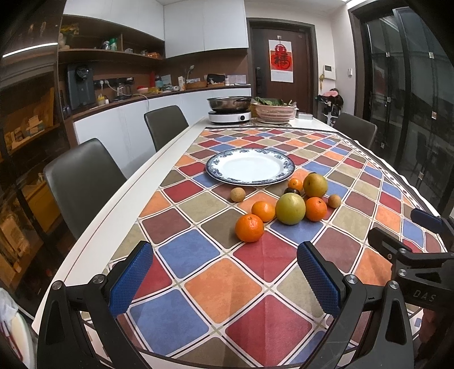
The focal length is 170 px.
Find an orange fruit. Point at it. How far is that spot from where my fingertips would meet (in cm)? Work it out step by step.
Where the fingertips would meet: pixel (224, 238), depth ≈ 13.1 cm
Orange fruit: pixel (249, 228), depth ≈ 22.2 cm
Ahead = object depth - fingertip depth = 22.2 - 13.1 = 9.1 cm
Right of the fingertips ≈ 3.2 cm
Down from the fingertips ≈ 1.1 cm
Total distance = sqrt(ahead^2 + right^2 + down^2) = sqrt(9.1^2 + 3.2^2 + 1.1^2) = 9.7 cm
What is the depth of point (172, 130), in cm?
98.2
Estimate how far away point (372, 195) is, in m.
0.299
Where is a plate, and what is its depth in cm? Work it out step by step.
Location: (245, 167)
Edges: (206, 165), (294, 168)
Apparent size = sqrt((294 - 206)^2 + (168 - 165)^2) = 88 px
Physical size ≈ 21.5 cm
Depth = focal length * physical size / apparent size = 170 * 21.5 / 88 = 41.5 cm
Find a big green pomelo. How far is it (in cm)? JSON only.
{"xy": [290, 206], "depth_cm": 24.1}
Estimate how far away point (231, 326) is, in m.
0.140
